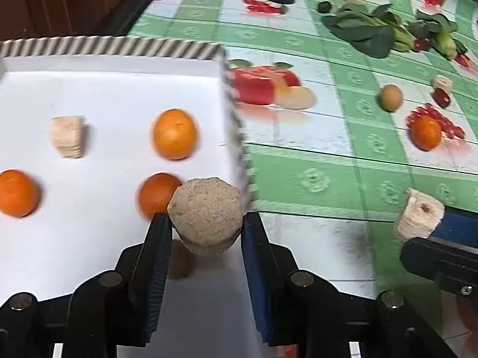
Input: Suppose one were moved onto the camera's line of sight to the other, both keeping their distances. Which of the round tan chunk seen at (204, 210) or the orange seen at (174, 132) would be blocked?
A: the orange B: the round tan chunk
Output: A
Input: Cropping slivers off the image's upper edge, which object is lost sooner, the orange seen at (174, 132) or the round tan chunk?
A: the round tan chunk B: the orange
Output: B
